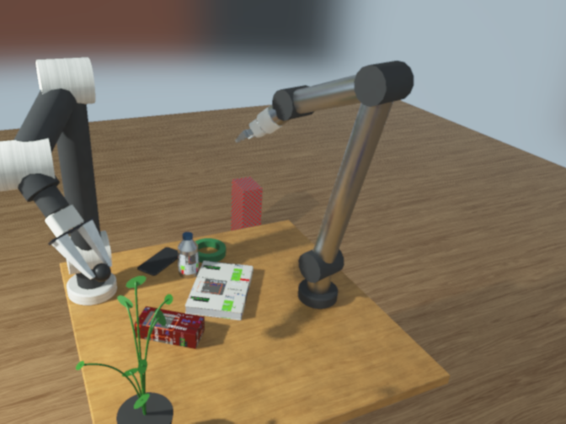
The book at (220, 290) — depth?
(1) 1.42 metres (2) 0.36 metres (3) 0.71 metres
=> 1
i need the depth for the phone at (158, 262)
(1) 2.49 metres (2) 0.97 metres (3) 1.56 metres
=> 3
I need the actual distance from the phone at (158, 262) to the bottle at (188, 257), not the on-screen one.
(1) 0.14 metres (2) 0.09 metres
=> 1
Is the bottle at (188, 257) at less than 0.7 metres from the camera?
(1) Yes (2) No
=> 2
